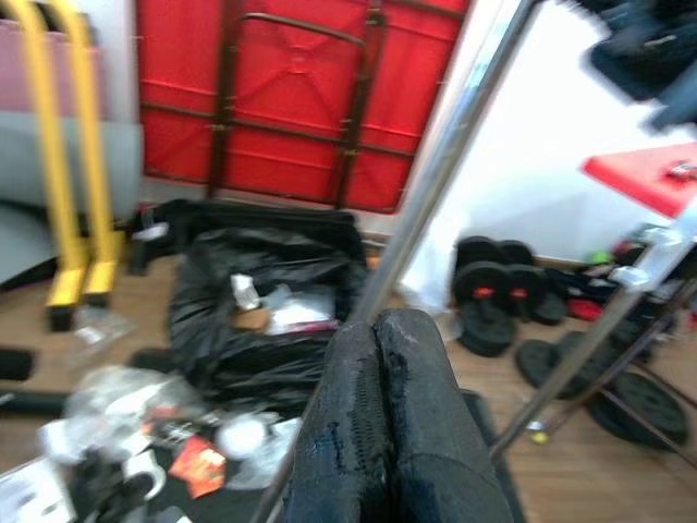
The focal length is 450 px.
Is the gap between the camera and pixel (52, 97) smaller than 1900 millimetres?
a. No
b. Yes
b

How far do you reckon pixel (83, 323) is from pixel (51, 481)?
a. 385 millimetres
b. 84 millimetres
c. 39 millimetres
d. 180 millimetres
a

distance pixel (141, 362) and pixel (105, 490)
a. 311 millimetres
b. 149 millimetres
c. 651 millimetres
a

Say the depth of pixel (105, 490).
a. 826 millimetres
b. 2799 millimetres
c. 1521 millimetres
a

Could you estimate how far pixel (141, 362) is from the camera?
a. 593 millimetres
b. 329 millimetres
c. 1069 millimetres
c

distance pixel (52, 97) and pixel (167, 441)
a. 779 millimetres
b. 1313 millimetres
a

